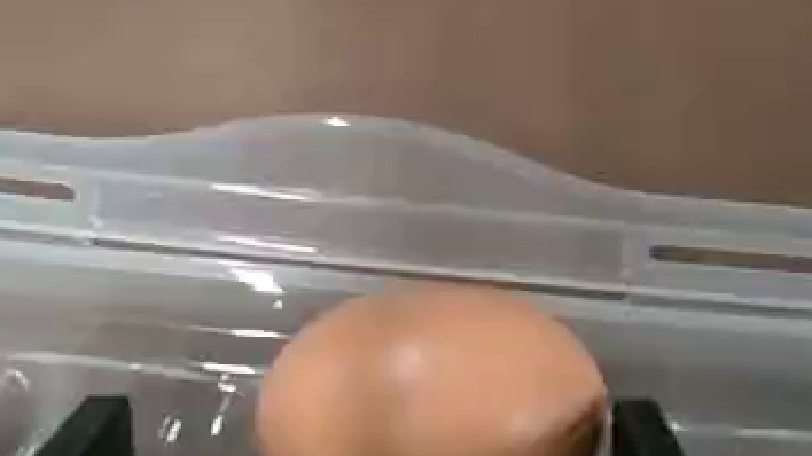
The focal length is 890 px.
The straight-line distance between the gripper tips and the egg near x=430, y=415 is 2.6 centimeters.
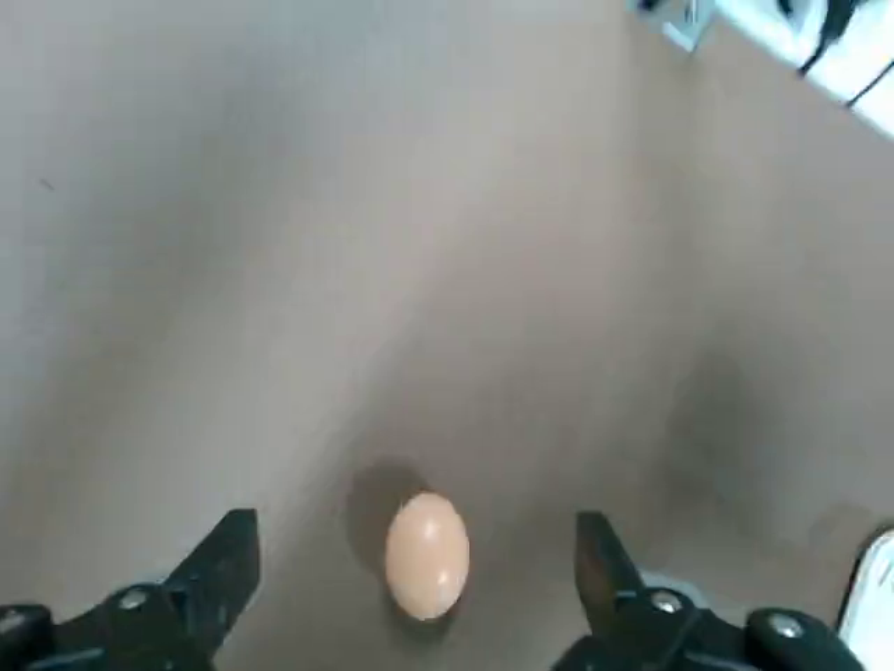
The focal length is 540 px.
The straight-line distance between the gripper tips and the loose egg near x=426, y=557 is 10.4 centimeters.
